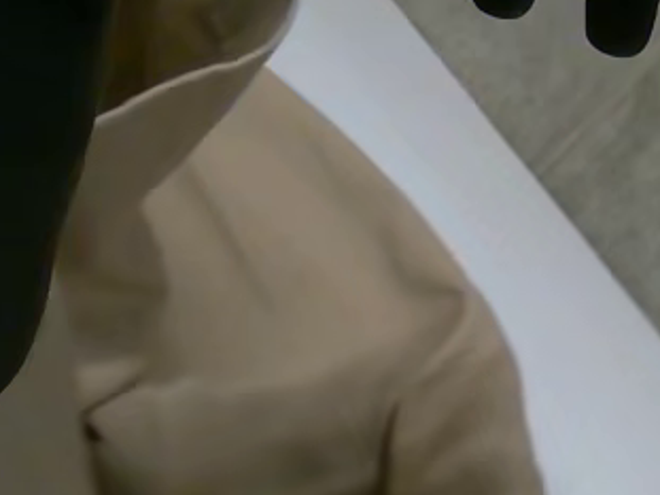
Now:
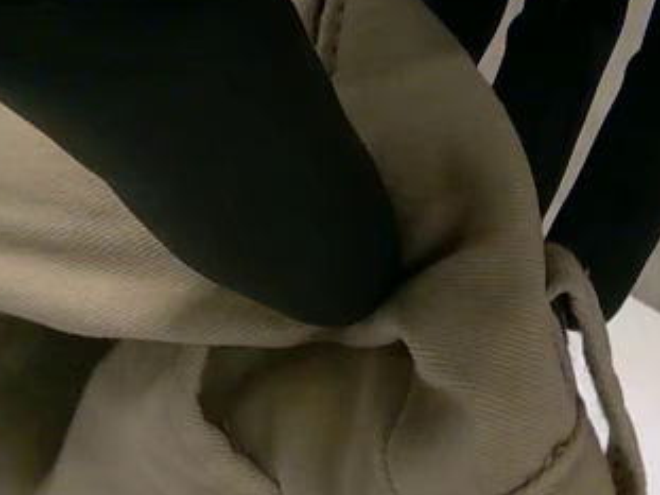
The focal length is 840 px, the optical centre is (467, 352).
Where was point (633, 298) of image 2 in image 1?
[507, 146]
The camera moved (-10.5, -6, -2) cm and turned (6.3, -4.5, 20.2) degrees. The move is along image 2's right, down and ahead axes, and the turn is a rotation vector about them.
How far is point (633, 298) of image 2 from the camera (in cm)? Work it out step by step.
In image 1: (507, 146)
Lens distortion: small
Corrected for the turn = (507, 146) rotated by (-6.3, 4.5, -20.2) degrees = (514, 227)
Shift in x = 514 - 633 = -119 px
Pixels from centre = 514 - 467 = 47 px
Depth = (focal length × move right - pixels from centre × move ahead) / shift = (840 × (-10.5) - 47 × (-2)) / (-119) = (-8820 - (-94)) / (-119) = -8726 / (-119) = 73.3 cm
